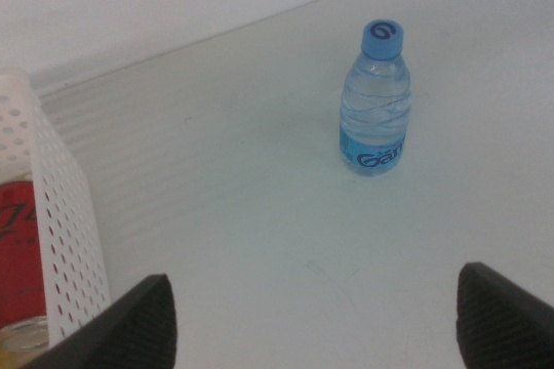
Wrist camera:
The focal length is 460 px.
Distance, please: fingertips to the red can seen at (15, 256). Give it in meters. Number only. 0.35
